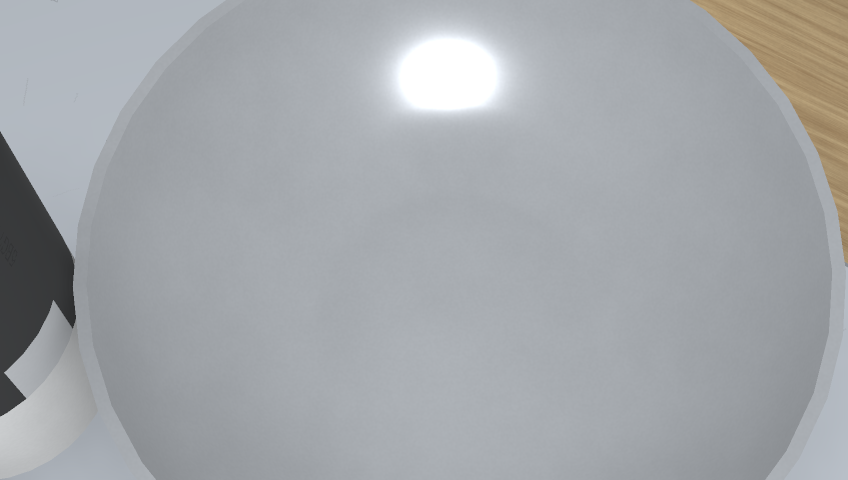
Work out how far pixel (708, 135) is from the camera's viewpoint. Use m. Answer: about 0.359m
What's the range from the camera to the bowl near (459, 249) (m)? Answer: about 0.375m
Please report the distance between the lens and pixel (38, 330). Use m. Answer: about 0.308m
